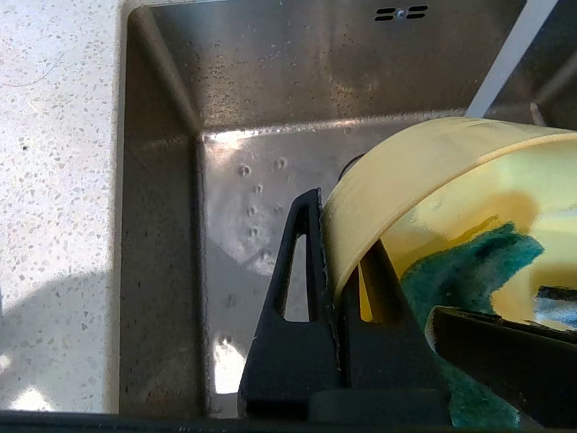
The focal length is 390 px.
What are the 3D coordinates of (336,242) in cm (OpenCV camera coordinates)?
(1.3, 0.7, 10.4)

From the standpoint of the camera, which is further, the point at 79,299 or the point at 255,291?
the point at 255,291

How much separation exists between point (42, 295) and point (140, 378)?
0.281 ft

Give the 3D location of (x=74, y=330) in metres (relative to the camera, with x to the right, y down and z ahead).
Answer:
(-0.135, 0.072, 0.242)

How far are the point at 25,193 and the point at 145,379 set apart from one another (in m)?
0.158

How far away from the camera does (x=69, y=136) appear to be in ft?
0.948

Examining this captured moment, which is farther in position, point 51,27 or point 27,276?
point 51,27

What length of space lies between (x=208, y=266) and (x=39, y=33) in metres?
0.272

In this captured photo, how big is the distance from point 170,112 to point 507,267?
366 mm

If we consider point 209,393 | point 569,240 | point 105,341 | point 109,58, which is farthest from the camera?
point 209,393

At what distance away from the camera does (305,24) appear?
0.364m

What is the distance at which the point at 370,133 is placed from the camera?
1.659 feet

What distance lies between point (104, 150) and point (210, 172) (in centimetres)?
20.3

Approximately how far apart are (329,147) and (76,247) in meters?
0.327

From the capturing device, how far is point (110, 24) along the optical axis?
32.6 centimetres

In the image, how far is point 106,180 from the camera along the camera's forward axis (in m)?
0.278

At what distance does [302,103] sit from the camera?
464 millimetres

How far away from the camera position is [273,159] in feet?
1.617

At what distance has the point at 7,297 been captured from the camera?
247mm

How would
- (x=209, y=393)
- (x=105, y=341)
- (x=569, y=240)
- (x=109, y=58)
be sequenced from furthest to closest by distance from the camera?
(x=209, y=393) > (x=109, y=58) > (x=105, y=341) > (x=569, y=240)

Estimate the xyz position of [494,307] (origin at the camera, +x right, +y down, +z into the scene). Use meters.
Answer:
(0.079, 0.035, 0.149)

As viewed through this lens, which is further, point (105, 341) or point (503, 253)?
point (105, 341)

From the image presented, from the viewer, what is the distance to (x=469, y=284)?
0.493 feet
